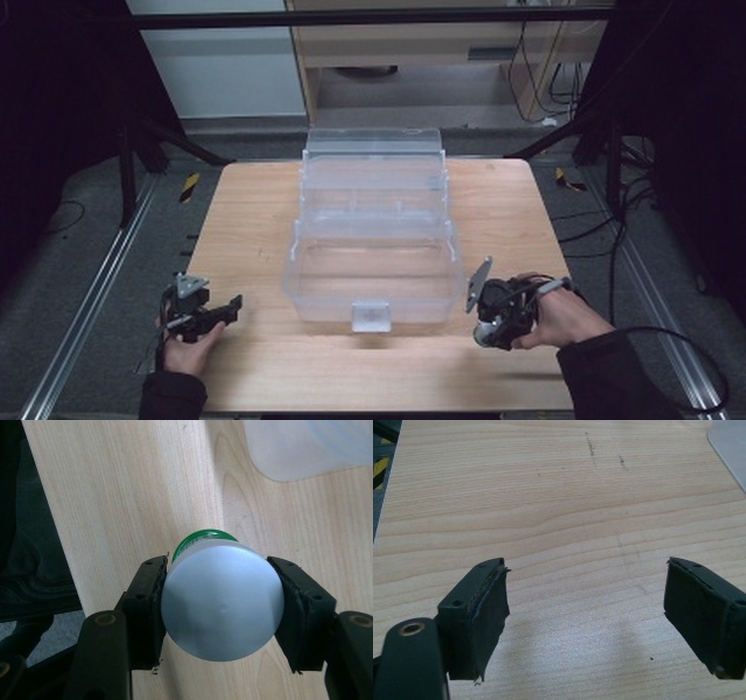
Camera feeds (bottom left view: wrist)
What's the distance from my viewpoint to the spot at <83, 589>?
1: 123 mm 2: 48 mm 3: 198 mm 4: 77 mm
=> 3
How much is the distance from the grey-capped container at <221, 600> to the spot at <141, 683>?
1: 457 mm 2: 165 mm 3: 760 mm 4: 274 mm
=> 2
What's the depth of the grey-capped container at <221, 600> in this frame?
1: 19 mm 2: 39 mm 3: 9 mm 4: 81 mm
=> 4
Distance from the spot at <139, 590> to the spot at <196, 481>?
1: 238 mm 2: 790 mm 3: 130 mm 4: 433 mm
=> 3
